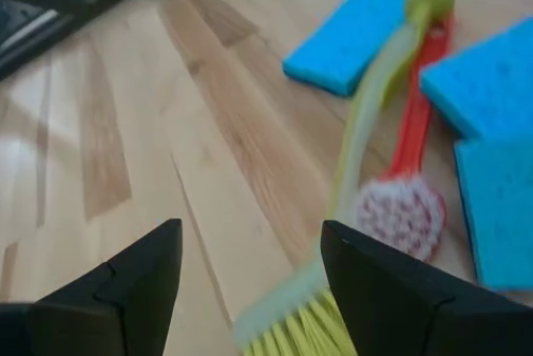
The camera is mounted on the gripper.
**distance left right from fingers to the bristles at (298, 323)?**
2.4cm to the right

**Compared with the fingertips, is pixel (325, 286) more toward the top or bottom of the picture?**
bottom

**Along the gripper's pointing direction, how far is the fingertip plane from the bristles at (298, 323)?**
about 2.1cm

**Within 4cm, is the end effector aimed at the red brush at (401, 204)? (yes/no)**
no

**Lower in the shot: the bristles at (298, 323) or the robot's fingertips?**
the bristles at (298, 323)

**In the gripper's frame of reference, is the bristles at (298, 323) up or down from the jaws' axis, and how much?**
5.8cm down

